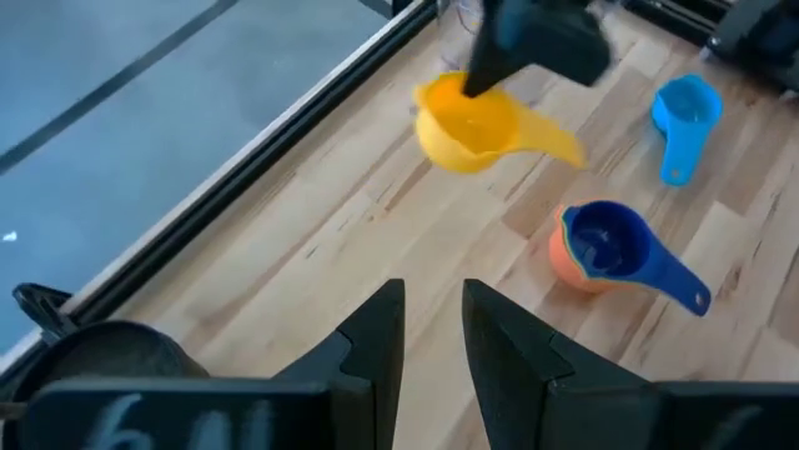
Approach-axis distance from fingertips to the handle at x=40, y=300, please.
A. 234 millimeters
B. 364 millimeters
A
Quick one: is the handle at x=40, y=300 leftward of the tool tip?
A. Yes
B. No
A
